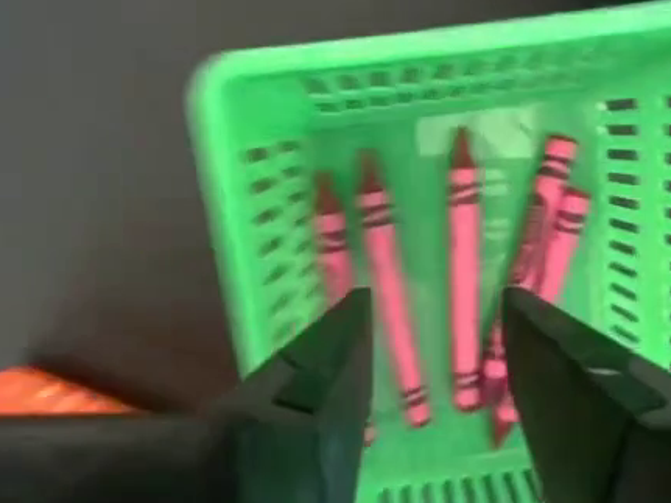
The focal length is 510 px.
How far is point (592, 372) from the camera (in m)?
0.066
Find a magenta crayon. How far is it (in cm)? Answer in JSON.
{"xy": [375, 207], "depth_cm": 15.4}
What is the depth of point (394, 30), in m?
0.150
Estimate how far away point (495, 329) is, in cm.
16.7
